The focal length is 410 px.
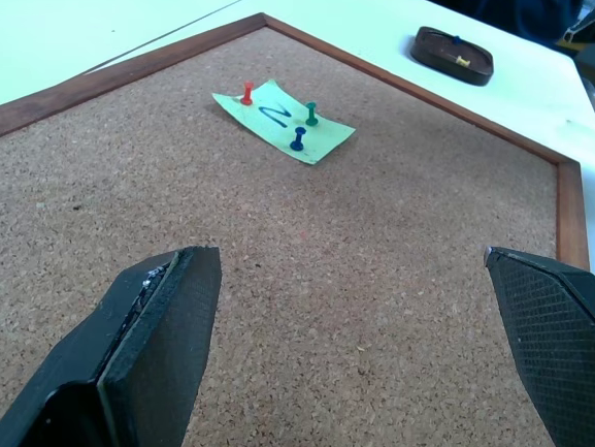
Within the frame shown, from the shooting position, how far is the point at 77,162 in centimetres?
18.9

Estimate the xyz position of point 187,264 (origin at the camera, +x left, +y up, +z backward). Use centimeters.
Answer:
(2.2, -0.8, -8.1)

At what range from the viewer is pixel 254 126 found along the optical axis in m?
0.240

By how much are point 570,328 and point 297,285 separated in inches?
4.34

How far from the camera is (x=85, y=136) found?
20.3 cm

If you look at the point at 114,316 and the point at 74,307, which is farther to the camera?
the point at 74,307

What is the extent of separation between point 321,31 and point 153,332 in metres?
0.404

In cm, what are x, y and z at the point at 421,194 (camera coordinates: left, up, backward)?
(-7.1, 1.7, -23.3)

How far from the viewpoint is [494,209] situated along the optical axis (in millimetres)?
241

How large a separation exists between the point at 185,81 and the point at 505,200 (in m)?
0.217

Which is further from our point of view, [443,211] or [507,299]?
[443,211]

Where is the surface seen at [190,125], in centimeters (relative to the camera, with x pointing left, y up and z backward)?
(6.0, 5.5, -23.0)

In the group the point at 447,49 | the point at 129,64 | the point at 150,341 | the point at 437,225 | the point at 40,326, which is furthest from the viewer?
the point at 447,49

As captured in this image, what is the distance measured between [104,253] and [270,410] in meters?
0.087

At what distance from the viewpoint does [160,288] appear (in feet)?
0.237

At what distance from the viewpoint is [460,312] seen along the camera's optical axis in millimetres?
176

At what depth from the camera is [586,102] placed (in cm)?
45.9

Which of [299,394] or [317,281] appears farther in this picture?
[317,281]

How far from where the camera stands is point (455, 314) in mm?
175

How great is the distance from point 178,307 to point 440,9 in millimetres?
679

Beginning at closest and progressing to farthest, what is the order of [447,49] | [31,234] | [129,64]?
[31,234], [129,64], [447,49]

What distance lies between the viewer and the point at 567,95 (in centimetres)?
46.0

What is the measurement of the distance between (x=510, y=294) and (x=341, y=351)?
0.248 feet
